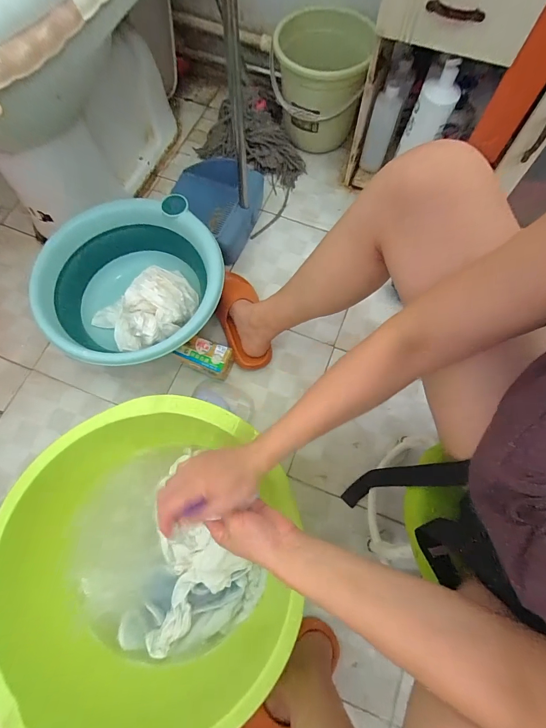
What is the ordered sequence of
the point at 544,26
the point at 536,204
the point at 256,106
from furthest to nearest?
the point at 256,106, the point at 536,204, the point at 544,26

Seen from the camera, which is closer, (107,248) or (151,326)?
(151,326)

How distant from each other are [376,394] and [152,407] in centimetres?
33.3

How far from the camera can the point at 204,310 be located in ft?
2.131

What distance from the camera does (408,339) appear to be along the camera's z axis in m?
0.349

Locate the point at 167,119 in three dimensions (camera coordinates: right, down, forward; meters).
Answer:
(-0.287, -0.664, 0.912)

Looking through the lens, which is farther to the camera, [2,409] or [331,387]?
[2,409]

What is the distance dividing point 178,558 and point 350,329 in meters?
0.568

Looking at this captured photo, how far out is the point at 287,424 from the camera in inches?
15.41

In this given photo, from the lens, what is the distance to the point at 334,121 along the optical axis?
2.717ft

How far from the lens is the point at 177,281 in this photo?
71.1 centimetres

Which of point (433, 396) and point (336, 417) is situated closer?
point (336, 417)

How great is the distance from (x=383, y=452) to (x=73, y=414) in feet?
2.101

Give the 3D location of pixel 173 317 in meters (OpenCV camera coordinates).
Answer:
(-0.203, -0.093, 0.675)

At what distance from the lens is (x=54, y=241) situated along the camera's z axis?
0.645 m

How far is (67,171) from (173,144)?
0.363 metres

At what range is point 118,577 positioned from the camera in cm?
54.5

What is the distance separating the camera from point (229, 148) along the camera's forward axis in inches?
35.43

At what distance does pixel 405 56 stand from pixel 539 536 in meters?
0.915

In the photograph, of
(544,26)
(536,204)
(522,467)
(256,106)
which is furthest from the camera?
(256,106)

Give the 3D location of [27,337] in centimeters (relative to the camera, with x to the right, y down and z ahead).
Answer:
(-54.6, -5.8, 73.3)

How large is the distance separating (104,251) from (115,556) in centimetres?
60.1

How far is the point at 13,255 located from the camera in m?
0.795
